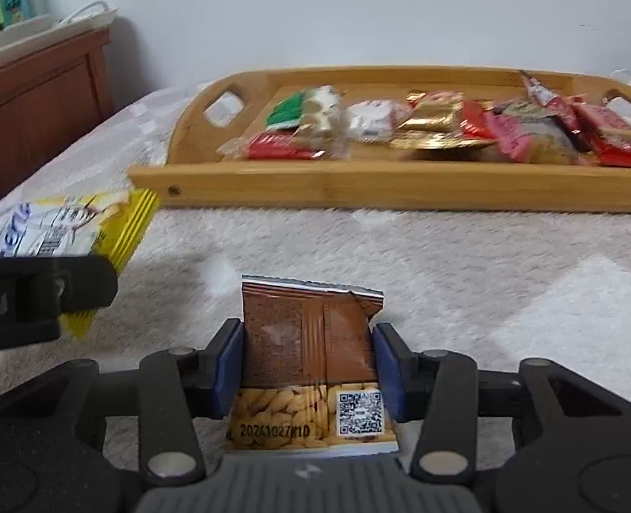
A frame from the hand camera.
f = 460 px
[INFO] the spot at pixel <516, 113> vs the spot at pixel <213, 47> nearer: spot at pixel <516, 113>
[INFO] larger camera distance the spot at pixel <556, 202> or the spot at pixel <481, 24>: spot at pixel <481, 24>
[INFO] the spot at pixel <545, 109> → the spot at pixel <518, 230> length (cm): 14.0
[INFO] the spot at pixel <163, 197> camera depth (cm): 27.6
[INFO] distance camera to the spot at pixel <518, 230> (cm): 23.4
[INFO] depth of the spot at pixel <545, 109> (cm): 31.1
[INFO] the spot at pixel <516, 113> ↔ the spot at pixel <481, 24> distance (cm): 34.4
